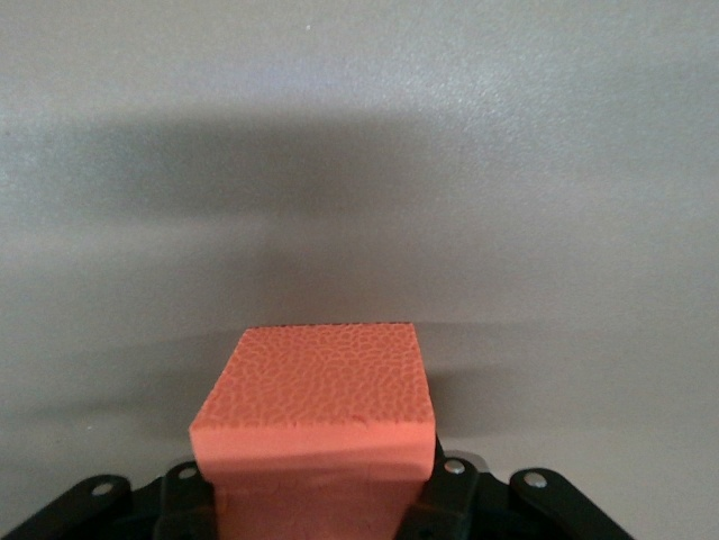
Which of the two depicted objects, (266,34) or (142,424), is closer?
(266,34)

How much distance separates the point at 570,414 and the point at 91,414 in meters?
0.17

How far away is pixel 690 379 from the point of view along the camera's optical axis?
0.490 feet

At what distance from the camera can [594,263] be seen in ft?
0.45

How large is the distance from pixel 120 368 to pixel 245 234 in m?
0.07

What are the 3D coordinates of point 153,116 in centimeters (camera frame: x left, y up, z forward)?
(6.1, 4.5, 12.6)

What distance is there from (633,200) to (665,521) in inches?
5.17

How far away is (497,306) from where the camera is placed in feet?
0.47

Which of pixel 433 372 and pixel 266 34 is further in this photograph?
pixel 433 372

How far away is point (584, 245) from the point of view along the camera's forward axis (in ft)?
0.45

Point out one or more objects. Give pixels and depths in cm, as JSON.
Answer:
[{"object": "orange block", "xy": [314, 416], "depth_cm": 11.2}]

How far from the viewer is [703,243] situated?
135mm

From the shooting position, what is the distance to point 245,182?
132mm

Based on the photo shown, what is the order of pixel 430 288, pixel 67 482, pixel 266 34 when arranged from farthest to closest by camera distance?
1. pixel 67 482
2. pixel 430 288
3. pixel 266 34

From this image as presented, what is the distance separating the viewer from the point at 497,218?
13.4 centimetres

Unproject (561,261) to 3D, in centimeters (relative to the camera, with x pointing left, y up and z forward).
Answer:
(-6.3, 0.3, 13.7)

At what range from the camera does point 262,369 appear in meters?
0.13

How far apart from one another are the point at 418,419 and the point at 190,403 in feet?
0.30
